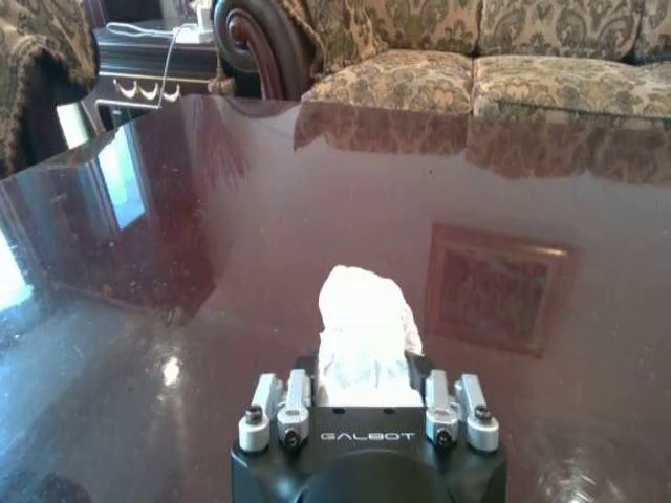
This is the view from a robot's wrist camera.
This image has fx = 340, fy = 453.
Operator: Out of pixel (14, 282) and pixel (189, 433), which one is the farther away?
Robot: pixel (14, 282)
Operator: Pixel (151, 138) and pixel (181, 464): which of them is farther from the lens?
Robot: pixel (151, 138)
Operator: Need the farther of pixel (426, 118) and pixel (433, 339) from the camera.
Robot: pixel (426, 118)
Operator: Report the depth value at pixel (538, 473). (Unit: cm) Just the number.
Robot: 18.9
